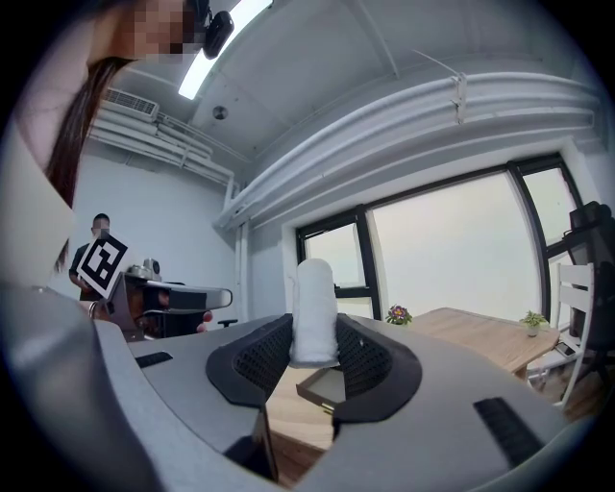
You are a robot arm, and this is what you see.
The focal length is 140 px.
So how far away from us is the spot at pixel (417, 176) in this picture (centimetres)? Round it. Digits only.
98
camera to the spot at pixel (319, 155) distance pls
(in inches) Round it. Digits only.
43
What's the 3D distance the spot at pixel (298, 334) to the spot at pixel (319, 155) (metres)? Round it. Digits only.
1.27
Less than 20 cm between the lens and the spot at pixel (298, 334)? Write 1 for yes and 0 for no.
1
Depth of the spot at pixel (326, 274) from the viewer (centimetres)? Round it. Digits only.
12
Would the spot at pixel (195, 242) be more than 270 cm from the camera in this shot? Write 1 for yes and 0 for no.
0
